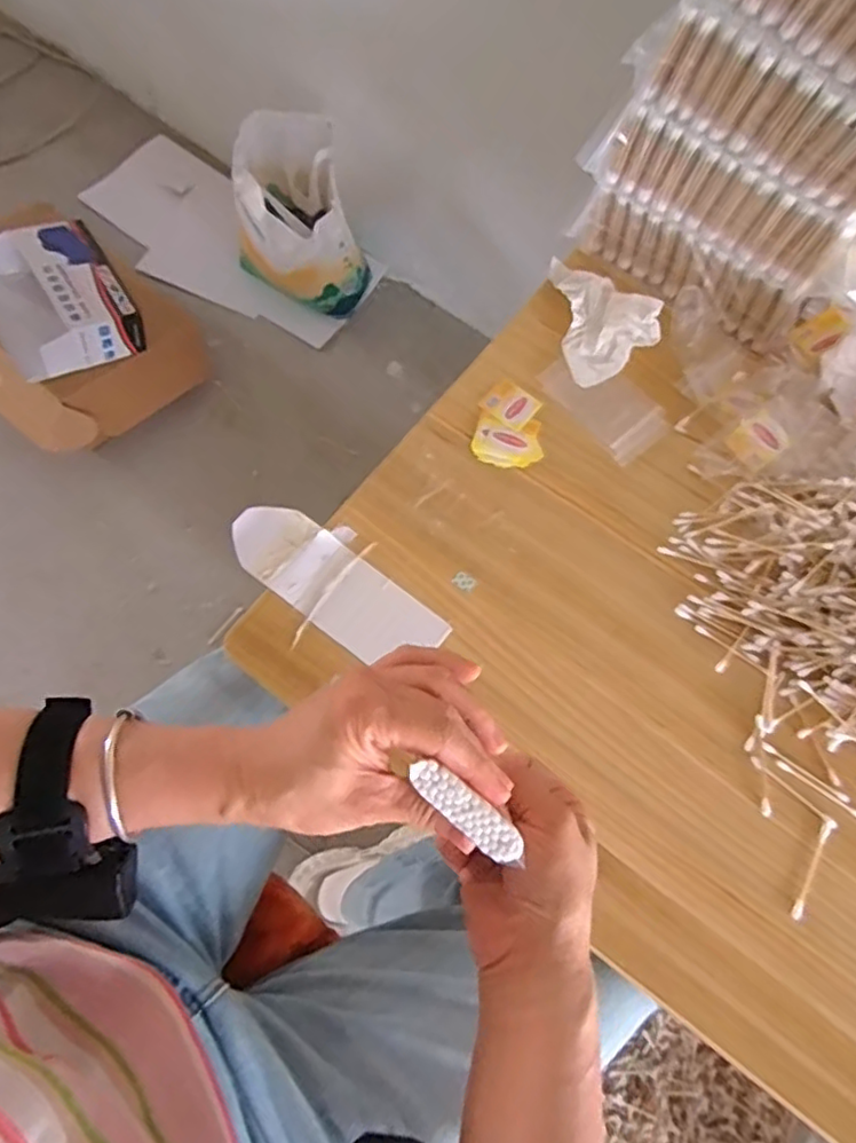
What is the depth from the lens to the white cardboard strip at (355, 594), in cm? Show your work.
Edges: (258, 506), (431, 648)
Actual size parallel to the image plane ≈ 18.3 cm
Size in pixels = √((431 - 258)² + (648 - 506)²) = 224 px
Focal length ≈ 690 px
Distance = focal length · actual size / size in pixels = 690 · 18.3 / 224 = 56.4 cm
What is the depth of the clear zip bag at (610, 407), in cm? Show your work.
Edges: (555, 360), (648, 448)
Actual size parallel to the image plane ≈ 12.3 cm
Size in pixels = √((648 - 555)² + (448 - 360)²) = 128 px
Distance = focal length · actual size / size in pixels = 690 · 12.3 / 128 = 66.3 cm
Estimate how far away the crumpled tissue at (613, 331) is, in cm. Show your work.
Edges: (585, 270), (585, 389)
Actual size parallel to the image plane ≈ 11.5 cm
Size in pixels = 389 - 270 = 119 px
Distance = focal length · actual size / size in pixels = 690 · 11.5 / 119 = 66.7 cm
